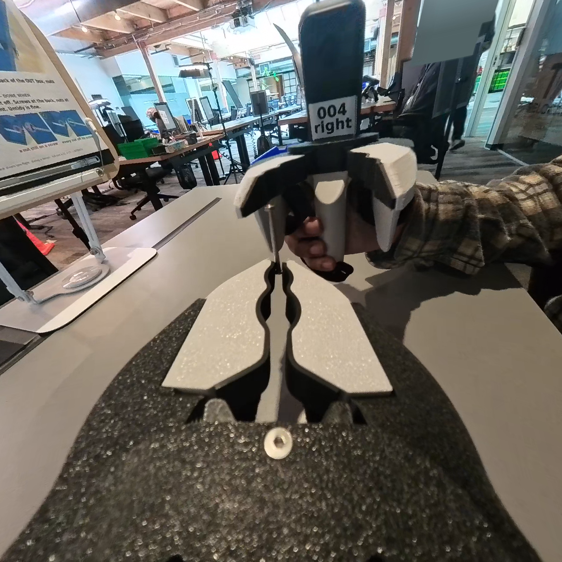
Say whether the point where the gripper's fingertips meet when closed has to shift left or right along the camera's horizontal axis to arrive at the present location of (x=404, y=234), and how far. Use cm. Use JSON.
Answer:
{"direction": "right", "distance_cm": 13.1}

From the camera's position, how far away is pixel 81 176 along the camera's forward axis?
1.213 feet

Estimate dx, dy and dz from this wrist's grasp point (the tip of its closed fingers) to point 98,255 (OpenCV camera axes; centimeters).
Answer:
(-36.7, -4.1, 33.1)

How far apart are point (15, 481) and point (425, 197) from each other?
0.438 metres

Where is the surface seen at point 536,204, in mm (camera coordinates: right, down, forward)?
(274, -83, 253)

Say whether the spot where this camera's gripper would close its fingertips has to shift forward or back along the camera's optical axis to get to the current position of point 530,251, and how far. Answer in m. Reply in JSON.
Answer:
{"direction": "forward", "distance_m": 0.122}

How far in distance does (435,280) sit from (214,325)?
31.0 cm

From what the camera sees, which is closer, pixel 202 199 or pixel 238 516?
pixel 238 516

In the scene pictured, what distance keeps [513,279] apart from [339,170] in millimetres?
267

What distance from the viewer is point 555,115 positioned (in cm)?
255.1

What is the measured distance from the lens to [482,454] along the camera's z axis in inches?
6.30

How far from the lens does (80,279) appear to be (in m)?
0.410

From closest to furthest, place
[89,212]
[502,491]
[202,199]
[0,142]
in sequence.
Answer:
[502,491] < [0,142] < [202,199] < [89,212]

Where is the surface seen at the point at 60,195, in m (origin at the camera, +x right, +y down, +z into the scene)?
(-0.327, -0.127, 0.349)

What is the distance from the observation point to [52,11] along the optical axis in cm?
383.2

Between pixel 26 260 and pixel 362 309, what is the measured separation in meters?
1.333

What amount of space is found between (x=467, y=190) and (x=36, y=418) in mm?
484

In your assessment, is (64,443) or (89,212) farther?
(89,212)

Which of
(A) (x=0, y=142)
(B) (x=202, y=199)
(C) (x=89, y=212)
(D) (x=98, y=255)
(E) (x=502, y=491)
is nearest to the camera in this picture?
(E) (x=502, y=491)

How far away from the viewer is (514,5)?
121.70 inches

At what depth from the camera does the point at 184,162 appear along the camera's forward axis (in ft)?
7.711

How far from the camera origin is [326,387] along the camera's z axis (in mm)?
65

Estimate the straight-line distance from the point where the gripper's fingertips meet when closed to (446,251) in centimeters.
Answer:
22.6

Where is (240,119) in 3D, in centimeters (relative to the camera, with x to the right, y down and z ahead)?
(-67.8, -269.4, 394.2)

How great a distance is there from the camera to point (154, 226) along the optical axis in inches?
24.00

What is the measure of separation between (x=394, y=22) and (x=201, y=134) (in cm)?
457.1

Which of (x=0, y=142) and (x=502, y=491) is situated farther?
(x=0, y=142)
